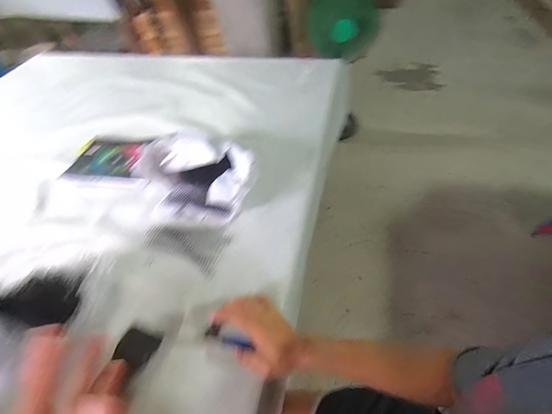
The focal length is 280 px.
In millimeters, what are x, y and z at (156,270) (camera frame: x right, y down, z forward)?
(-210, 111, 498)

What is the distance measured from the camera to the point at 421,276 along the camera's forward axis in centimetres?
122.6

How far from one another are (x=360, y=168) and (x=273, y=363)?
58.19 inches

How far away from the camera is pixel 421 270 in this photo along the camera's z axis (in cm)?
124.0

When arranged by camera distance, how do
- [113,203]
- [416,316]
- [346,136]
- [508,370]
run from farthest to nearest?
[346,136] → [416,316] → [113,203] → [508,370]

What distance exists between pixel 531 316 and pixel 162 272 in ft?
4.377

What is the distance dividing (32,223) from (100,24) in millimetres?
2333

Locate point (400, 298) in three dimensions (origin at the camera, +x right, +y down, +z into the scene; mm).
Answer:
(515, 380, 1178)

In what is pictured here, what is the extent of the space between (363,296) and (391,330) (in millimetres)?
162

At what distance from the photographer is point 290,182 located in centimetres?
57.0

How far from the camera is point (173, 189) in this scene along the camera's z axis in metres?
0.594

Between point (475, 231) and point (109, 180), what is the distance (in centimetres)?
152.0

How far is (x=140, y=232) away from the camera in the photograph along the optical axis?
1.788 feet

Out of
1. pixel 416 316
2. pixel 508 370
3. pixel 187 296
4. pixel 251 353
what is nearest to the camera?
pixel 508 370

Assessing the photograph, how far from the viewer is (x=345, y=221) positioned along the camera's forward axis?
4.736 ft

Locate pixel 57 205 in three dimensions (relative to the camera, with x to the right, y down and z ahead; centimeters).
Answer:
(-46.4, -0.4, 60.3)

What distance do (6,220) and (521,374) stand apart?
83.4 cm

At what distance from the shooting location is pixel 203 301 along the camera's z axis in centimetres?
46.0

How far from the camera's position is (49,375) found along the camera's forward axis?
16.3cm

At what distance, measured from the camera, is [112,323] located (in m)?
0.431

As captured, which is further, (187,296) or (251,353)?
(187,296)

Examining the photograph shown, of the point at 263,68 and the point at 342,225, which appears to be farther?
the point at 342,225

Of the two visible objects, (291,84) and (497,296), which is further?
(497,296)
